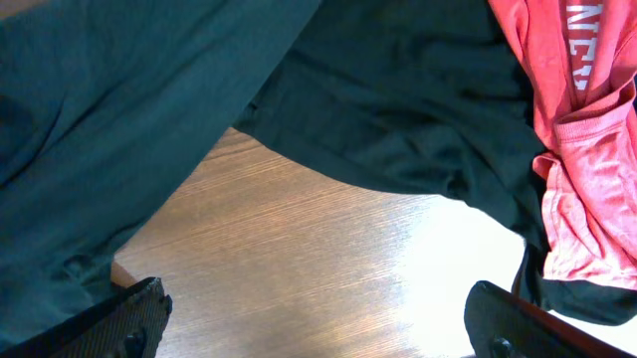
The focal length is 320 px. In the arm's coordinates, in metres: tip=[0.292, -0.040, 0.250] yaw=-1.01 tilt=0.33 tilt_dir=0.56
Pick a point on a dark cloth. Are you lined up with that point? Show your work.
Dark cloth: at (133, 75)
Going straight down, the gripper lands at: (316, 187)
Error right in the image ≈ -0.196 m
Error up in the image ≈ 0.119 m
Image right, in the arm's axes = (cos(yaw), sin(yaw)) = (cos(-1.01), sin(-1.01)) = (0.532, -0.847)
Image up, in the arm's axes = (-sin(yaw), cos(yaw)) = (0.847, 0.532)
Move = error right · image right + error up · image up = -0.196 · (0.532, -0.847) + 0.119 · (0.847, 0.532) = (-0.003, 0.229) m
New position = tip + move = (0.292, -0.040) + (-0.003, 0.229) = (0.289, 0.189) m
Length of the move = √((-0.003)² + 0.229²) = 0.229 m
Lined up (within 0.02 m)? 0.229 ≥ 0.02, so no
